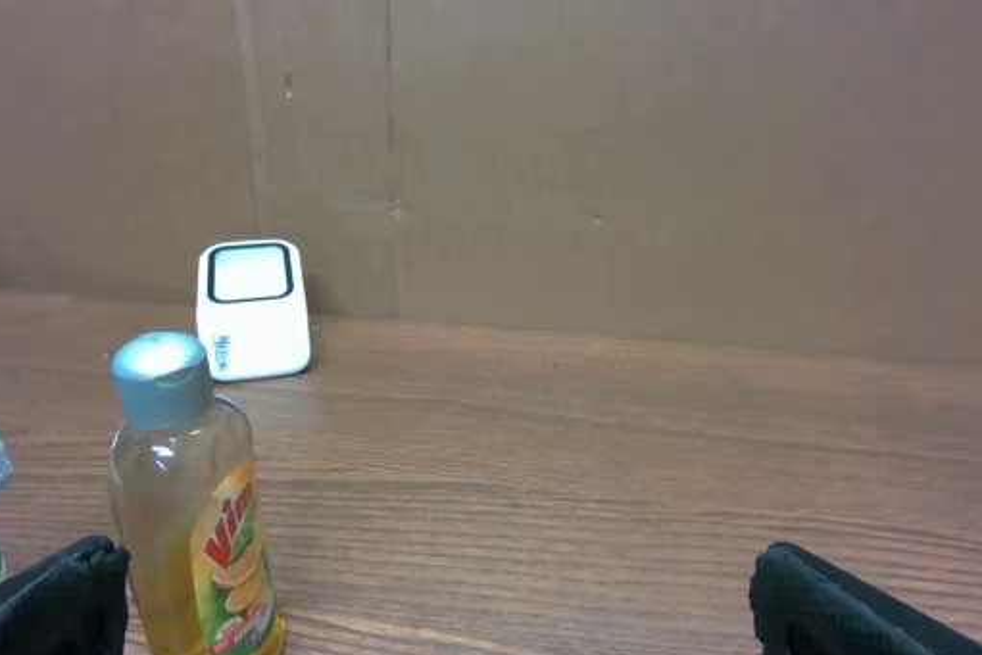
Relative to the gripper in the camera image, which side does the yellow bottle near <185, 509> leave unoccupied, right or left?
right

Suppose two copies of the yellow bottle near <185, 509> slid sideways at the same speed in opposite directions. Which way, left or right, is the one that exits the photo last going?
right

